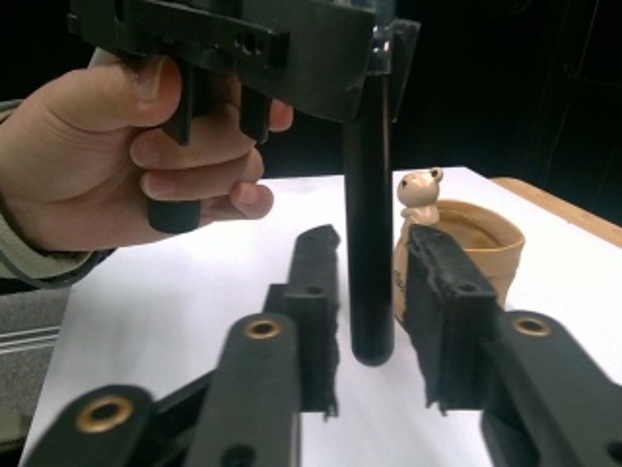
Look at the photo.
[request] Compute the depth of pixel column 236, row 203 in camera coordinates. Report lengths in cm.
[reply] 19.3 cm.
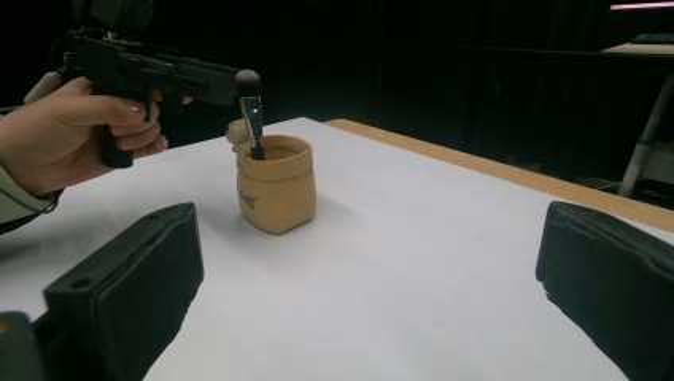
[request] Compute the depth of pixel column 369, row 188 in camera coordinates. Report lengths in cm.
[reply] 42.3 cm.
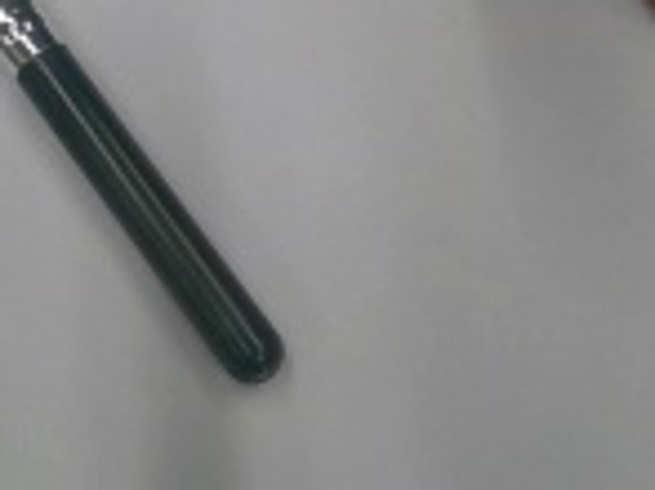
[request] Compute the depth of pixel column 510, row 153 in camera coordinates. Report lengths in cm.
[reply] 20.4 cm.
